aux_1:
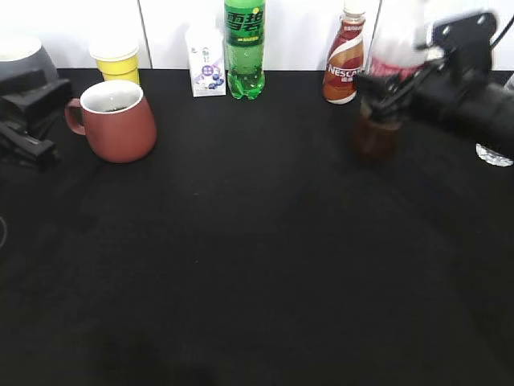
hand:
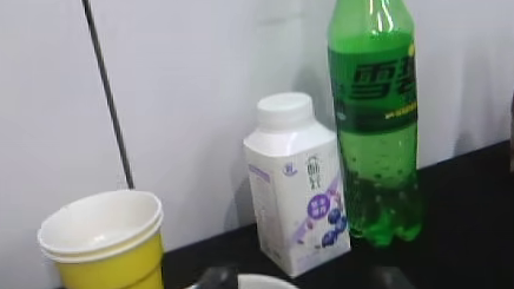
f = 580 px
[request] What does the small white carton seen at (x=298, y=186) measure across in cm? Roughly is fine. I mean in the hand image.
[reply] 6 centimeters, roughly.
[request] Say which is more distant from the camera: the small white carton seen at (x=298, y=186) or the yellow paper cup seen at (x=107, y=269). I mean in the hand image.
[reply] The small white carton sits farther back.
